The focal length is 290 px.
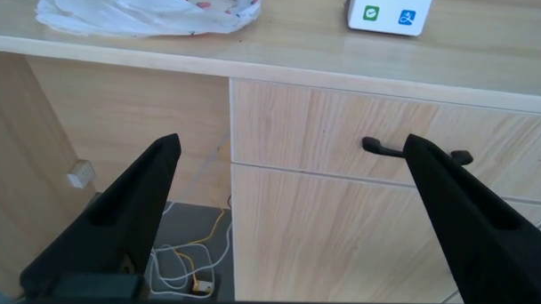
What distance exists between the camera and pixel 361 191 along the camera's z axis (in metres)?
0.398

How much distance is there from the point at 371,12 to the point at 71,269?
0.399 m

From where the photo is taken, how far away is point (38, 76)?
35.67 inches

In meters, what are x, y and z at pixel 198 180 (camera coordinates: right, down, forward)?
(-0.283, 0.112, 1.154)

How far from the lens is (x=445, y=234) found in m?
0.099

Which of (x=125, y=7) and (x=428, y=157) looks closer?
(x=428, y=157)

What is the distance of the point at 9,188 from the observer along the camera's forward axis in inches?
35.18

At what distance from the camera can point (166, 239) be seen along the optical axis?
1145 mm

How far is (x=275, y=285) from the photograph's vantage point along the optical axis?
2.108 feet

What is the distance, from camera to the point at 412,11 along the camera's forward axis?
359 mm

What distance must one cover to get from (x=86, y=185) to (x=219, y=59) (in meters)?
1.157

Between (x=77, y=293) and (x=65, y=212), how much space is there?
1.312 metres

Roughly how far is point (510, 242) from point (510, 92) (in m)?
0.293

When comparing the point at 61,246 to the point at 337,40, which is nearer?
the point at 61,246

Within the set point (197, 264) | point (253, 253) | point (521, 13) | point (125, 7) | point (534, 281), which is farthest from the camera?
point (197, 264)

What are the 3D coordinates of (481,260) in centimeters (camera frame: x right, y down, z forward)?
(5.9, 3.0, 8.0)

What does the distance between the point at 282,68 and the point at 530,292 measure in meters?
0.270

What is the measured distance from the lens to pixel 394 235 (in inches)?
18.10

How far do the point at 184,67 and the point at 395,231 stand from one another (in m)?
0.385

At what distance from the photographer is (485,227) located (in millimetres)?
80

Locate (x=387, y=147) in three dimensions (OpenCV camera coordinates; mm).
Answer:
(137, -5, 342)

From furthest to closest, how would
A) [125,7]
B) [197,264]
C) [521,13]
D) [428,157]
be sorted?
[197,264], [521,13], [125,7], [428,157]

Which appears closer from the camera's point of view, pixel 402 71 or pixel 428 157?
pixel 428 157
